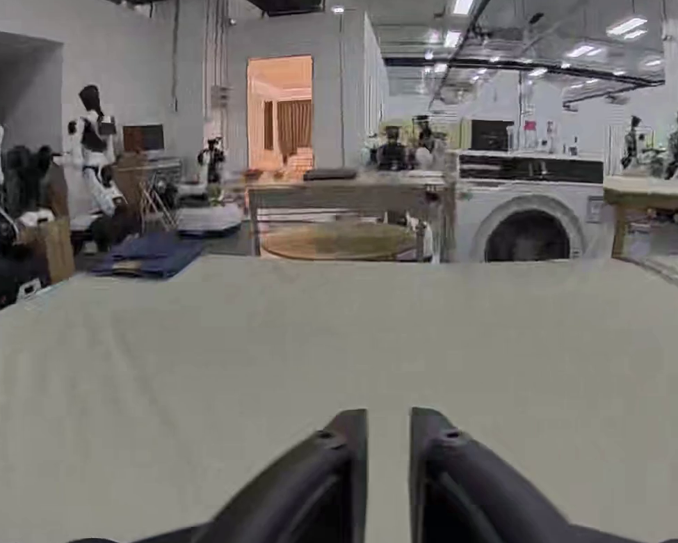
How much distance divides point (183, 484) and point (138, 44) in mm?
6250

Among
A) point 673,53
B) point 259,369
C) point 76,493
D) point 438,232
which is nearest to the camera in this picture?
point 76,493

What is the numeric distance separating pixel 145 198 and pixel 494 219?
13.003 ft

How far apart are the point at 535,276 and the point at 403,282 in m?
0.32

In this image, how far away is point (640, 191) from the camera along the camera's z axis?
1195 millimetres

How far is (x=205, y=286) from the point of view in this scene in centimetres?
84.8

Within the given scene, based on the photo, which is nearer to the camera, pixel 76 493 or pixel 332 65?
pixel 76 493

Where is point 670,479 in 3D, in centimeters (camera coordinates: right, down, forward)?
(30.9, 21.3, 25.8)

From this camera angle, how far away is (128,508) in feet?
0.94

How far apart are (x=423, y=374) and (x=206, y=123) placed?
19.847 feet

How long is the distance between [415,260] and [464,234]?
38.3 cm

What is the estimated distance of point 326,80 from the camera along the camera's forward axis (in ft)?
19.05

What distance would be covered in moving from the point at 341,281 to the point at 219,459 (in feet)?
1.85

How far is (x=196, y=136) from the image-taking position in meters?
5.60

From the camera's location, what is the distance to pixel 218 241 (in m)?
3.70

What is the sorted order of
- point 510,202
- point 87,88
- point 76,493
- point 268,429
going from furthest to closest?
point 87,88 → point 510,202 → point 268,429 → point 76,493

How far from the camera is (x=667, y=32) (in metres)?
4.23

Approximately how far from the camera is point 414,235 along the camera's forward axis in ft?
6.08

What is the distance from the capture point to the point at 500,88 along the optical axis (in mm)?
6849

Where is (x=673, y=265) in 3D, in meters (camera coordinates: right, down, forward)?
(0.901, 0.003, 0.815)

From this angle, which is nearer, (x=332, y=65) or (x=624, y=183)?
(x=624, y=183)

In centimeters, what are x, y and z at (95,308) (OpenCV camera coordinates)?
(-48.9, 8.2, 70.5)
